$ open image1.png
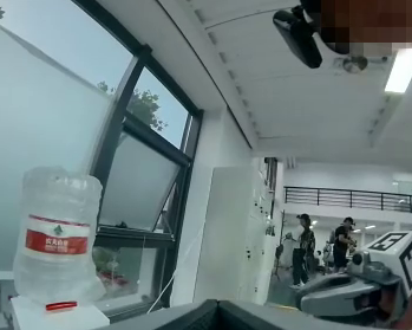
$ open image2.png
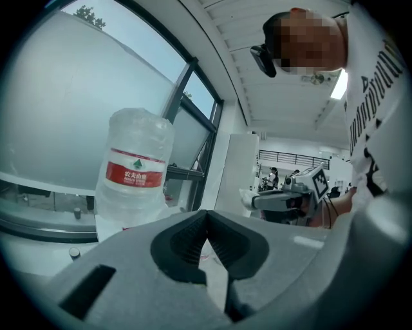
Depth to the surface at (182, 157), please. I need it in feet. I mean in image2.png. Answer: 4.5 feet
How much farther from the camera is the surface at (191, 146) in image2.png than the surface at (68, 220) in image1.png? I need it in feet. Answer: 3.3 feet
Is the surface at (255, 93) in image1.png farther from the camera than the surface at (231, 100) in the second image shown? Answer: yes
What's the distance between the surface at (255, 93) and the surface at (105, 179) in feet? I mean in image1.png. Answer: 6.3 feet
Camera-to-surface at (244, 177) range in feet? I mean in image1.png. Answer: 5.3 feet
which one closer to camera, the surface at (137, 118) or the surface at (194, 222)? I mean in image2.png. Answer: the surface at (194, 222)
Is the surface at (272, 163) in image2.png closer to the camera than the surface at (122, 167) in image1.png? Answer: no
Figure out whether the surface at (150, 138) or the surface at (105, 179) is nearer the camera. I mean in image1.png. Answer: the surface at (105, 179)
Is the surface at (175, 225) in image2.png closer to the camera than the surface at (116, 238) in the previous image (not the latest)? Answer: yes
